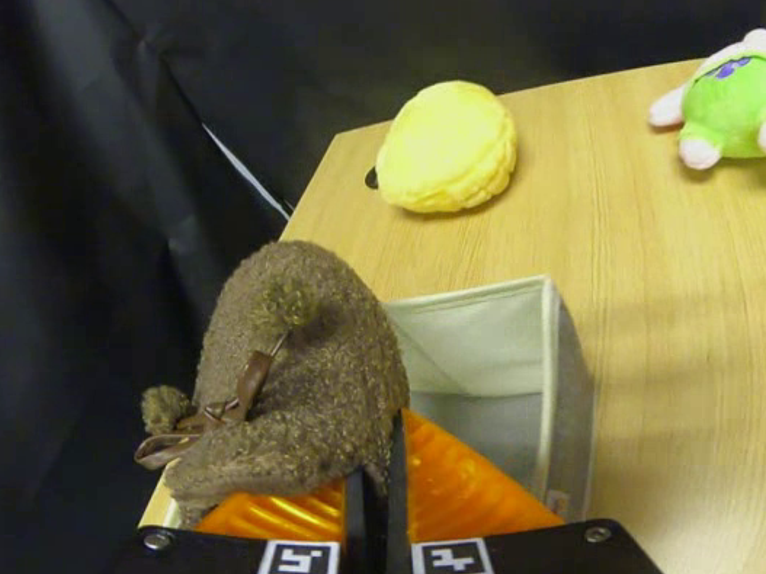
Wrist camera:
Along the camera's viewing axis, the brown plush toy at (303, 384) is 124 mm out.
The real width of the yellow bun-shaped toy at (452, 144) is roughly 140 mm.
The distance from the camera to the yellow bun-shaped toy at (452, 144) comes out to 456 mm.
